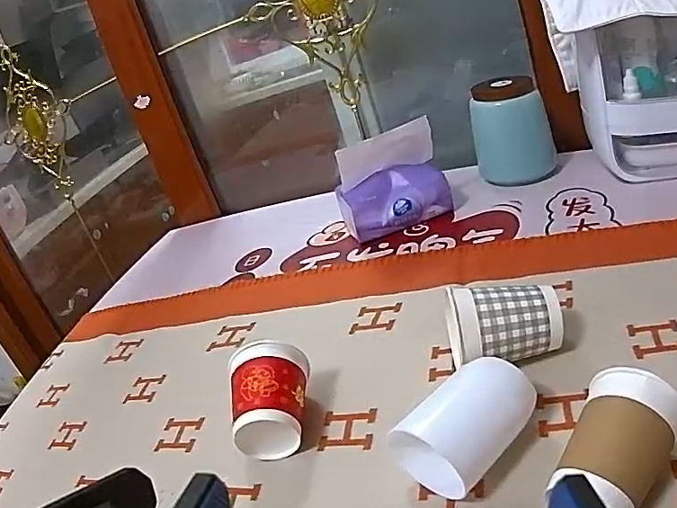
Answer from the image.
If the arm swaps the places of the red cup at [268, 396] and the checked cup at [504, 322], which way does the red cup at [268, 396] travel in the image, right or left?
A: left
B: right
B
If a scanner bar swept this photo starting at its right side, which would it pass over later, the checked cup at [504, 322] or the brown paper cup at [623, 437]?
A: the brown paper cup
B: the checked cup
B
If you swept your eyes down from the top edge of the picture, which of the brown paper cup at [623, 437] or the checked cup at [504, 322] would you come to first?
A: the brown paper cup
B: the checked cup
B
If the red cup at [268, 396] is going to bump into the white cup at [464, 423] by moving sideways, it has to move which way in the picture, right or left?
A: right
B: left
A
